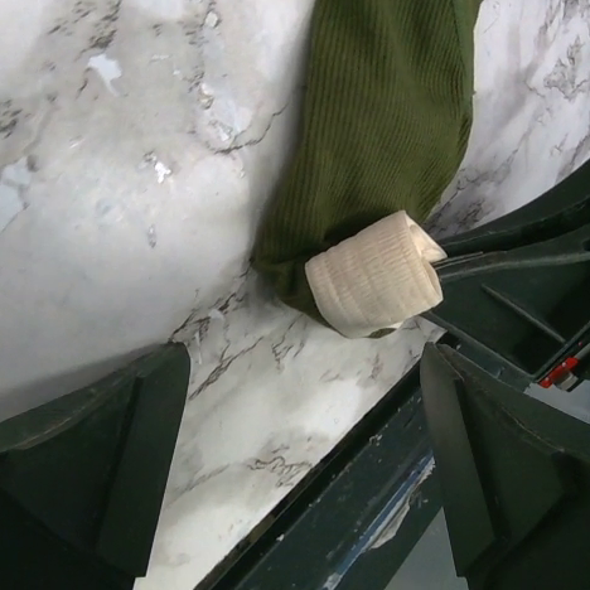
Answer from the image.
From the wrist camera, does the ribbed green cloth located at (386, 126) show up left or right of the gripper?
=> Right
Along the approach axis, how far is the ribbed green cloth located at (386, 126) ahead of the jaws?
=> Approximately 7.7 centimeters
